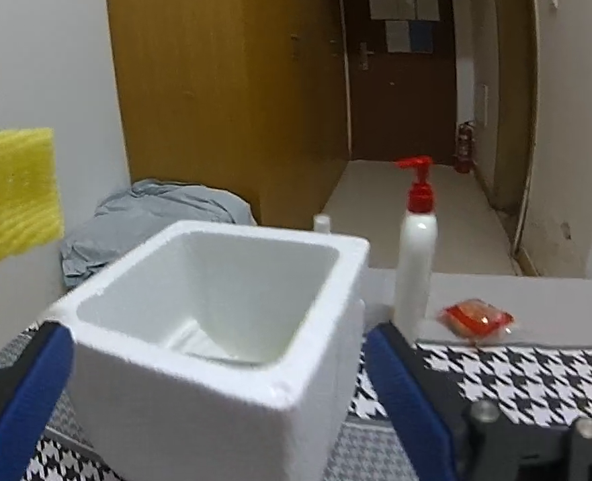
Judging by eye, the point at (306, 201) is two hundred twenty-two centimetres from the camera.
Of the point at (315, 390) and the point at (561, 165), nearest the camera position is the point at (315, 390).
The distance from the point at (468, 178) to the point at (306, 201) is one hundred seventy-four centimetres.
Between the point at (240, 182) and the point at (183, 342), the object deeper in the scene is the point at (240, 182).
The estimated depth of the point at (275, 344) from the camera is thirty-four centimetres.
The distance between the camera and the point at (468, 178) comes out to three hundred twenty-one centimetres.
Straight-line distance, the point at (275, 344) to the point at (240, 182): one hundred eighteen centimetres.
